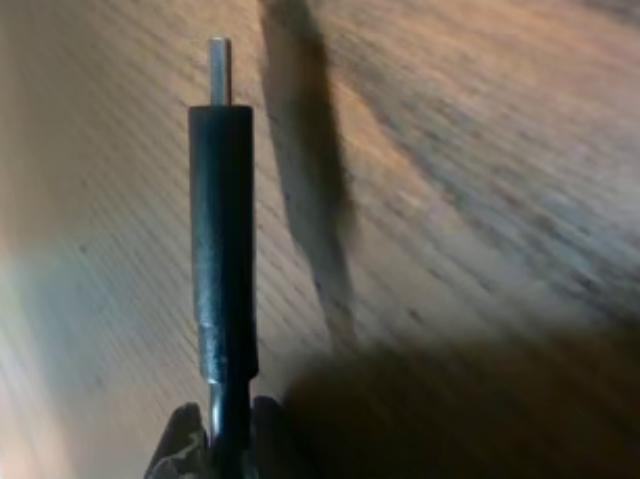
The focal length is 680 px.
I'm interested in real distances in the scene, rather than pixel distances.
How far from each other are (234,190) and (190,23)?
0.026 m

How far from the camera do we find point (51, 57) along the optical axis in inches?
5.46

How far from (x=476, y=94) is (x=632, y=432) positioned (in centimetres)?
2.7

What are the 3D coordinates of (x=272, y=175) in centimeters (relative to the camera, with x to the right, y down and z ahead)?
(-0.6, -0.8, 8.2)

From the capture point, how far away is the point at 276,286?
0.088m

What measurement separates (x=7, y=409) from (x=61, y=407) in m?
0.145

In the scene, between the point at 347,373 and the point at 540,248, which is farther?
the point at 347,373

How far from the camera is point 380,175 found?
6.7 cm

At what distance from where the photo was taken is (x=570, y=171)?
0.051 meters

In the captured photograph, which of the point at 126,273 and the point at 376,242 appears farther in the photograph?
the point at 126,273

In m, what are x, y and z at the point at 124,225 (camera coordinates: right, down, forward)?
(-0.038, -0.003, 0.129)

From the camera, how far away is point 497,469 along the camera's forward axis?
0.066 meters

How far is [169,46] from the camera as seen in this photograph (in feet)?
0.307

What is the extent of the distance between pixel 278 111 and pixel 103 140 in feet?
0.199

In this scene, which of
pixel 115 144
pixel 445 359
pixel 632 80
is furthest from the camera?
pixel 115 144

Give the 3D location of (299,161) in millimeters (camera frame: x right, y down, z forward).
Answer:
(-3, -9, 77)

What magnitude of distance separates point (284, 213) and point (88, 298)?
0.097m

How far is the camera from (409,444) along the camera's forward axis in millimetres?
75

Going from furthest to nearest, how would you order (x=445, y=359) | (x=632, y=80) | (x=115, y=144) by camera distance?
(x=115, y=144), (x=445, y=359), (x=632, y=80)

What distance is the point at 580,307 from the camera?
53 mm

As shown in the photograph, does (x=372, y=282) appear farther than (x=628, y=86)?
Yes

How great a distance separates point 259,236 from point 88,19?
58mm

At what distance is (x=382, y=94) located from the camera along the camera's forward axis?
0.208ft
